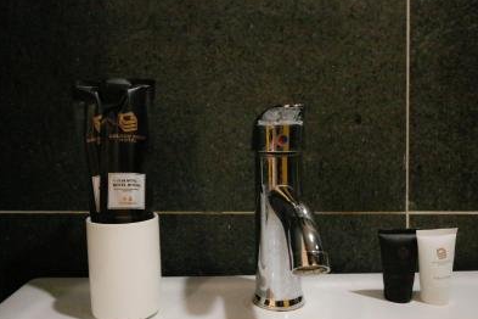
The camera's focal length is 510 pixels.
The range from the camera to the white ceramic cup at [124, 269] is 0.47 m.
Seen from the camera, the white tube at [436, 263] lies at a depth of 0.51 m.
The nearer to the camera, of pixel [198, 61] and the black toiletry sachet at [118, 149], is the black toiletry sachet at [118, 149].
Straight-line distance, the black toiletry sachet at [118, 149] to the white tube at [436, 263]: 0.33 m.
